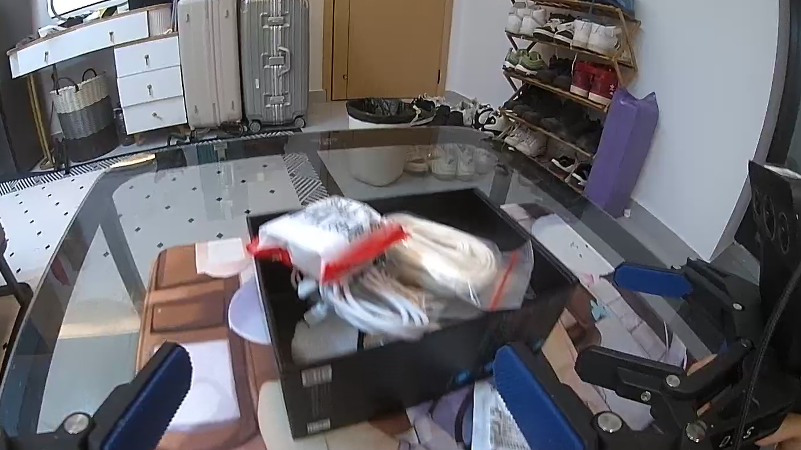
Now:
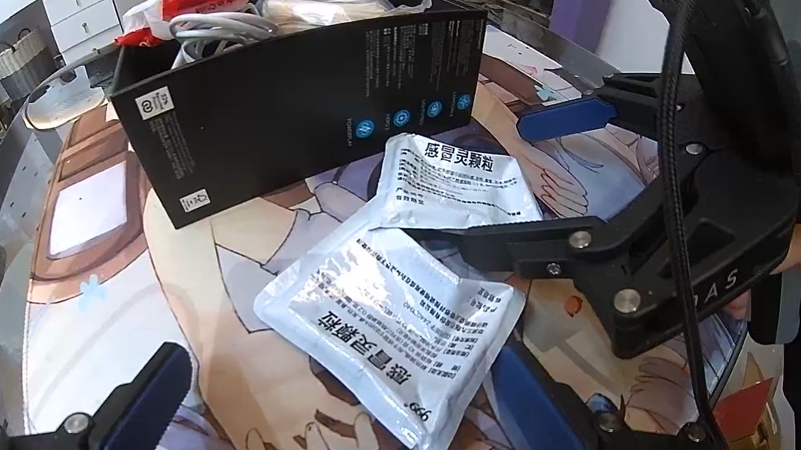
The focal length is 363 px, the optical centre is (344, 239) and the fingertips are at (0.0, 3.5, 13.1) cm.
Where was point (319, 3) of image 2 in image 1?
[441, 253]
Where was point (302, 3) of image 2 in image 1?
[427, 250]
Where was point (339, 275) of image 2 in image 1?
out of view
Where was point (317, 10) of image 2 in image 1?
[442, 269]
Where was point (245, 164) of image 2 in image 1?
[364, 402]
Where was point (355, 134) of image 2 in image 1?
[454, 381]
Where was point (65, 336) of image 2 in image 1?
out of view
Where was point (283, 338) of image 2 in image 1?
out of view
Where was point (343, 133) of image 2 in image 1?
[445, 381]
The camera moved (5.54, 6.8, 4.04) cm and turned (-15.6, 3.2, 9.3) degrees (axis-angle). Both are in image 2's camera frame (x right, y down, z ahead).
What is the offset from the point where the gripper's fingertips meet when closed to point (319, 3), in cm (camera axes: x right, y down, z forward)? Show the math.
Match in image 1: (441, 253)
Lens distortion: too large to triangulate
Depth ≈ 15.0 cm
Right of the camera ≈ -1.2 cm
Down from the camera ≈ -11.6 cm
Offset = (right, down, depth) - fingertips = (-1.2, -11.6, 15.0) - (0.0, 3.5, 13.1) = (-1.2, -15.1, 1.9) cm
Between the fingers? no
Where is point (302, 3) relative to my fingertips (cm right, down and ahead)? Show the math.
Match in image 1: (427, 250)
Lens distortion: too large to triangulate
Depth ≈ 15.4 cm
Right of the camera ≈ -2.1 cm
Down from the camera ≈ -11.9 cm
Offset = (right, down, depth) - fingertips = (-2.1, -11.9, 15.4) - (0.0, 3.5, 13.1) = (-2.1, -15.4, 2.3) cm
Between the fingers? no
